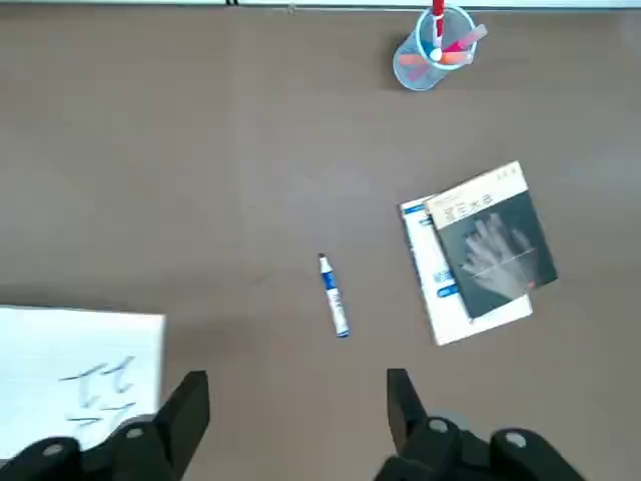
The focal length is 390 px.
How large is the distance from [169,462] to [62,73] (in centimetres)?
63.6

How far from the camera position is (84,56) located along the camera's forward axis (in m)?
0.560

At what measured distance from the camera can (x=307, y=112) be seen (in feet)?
1.985

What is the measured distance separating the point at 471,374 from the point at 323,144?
45.3 centimetres

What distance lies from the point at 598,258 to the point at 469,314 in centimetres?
26.7

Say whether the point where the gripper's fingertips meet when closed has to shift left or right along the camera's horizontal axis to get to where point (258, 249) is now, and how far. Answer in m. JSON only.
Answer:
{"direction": "left", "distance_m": 0.088}

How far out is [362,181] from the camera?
61.8cm

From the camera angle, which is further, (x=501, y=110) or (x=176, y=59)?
(x=501, y=110)

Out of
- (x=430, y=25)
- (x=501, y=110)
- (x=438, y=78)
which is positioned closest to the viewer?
(x=430, y=25)

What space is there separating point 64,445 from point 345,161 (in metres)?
0.556

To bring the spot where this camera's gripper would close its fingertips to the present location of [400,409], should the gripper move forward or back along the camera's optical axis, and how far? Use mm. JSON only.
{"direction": "back", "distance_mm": 44}

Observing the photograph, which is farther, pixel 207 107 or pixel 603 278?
pixel 603 278

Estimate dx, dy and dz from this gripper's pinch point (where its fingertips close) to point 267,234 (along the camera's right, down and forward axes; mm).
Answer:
(-75, -66, 445)

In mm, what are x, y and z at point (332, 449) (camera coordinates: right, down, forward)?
(17, 334, 622)

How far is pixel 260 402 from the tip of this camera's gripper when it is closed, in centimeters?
49.9

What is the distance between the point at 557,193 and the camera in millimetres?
664

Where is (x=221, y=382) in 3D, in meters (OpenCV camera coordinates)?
(-0.154, 0.216, 0.597)

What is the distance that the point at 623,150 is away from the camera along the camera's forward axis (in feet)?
2.230

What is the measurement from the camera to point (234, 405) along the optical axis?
0.601 m

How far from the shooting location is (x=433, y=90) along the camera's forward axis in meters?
0.631

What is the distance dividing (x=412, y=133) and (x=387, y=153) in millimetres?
54

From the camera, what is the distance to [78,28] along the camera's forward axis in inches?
21.97

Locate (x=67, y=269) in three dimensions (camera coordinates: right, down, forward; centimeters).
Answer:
(-37.2, 3.9, 56.4)

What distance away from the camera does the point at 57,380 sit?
55.7 centimetres

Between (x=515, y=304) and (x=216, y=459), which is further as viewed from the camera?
(x=515, y=304)

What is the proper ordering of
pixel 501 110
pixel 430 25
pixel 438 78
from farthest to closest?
pixel 501 110 > pixel 438 78 > pixel 430 25

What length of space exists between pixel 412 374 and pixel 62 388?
1.742ft
